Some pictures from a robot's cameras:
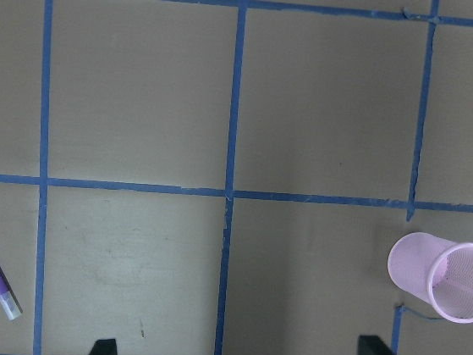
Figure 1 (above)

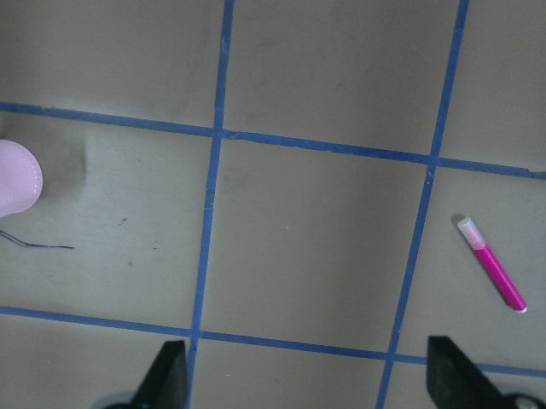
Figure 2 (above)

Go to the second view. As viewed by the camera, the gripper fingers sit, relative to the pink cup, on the right.
